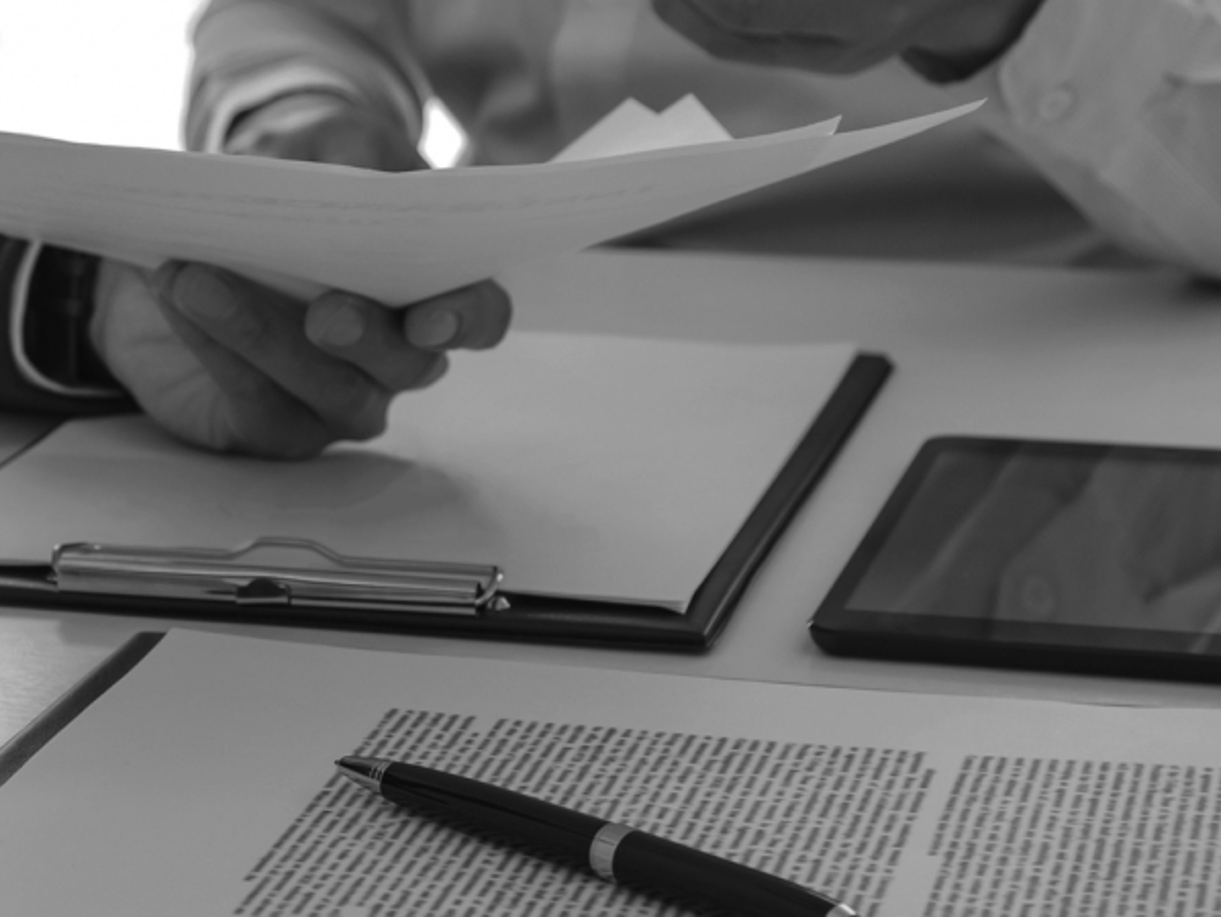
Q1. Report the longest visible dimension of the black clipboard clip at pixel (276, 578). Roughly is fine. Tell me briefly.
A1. Around 0.12 m long.

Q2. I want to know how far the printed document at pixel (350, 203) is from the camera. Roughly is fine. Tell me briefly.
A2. It's roughly 0.92 m from the lens.

